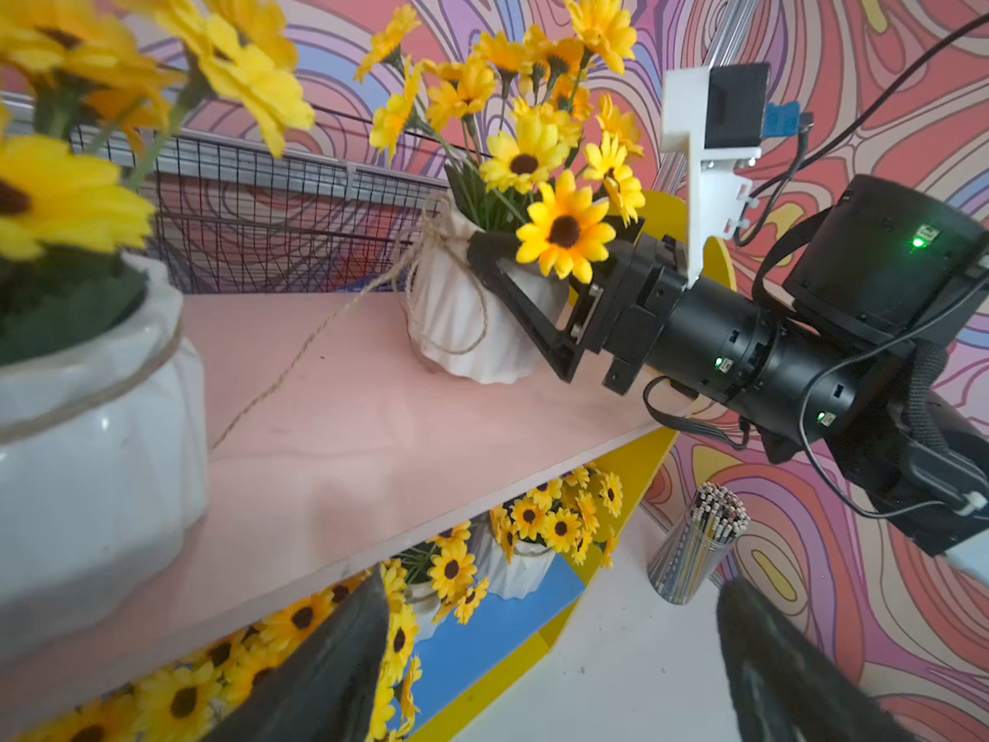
Of the blue board near (x=468, y=650) and the sunflower pot near (x=80, y=426), which is nearer to your fingertips?
1) the blue board
2) the sunflower pot
2) the sunflower pot
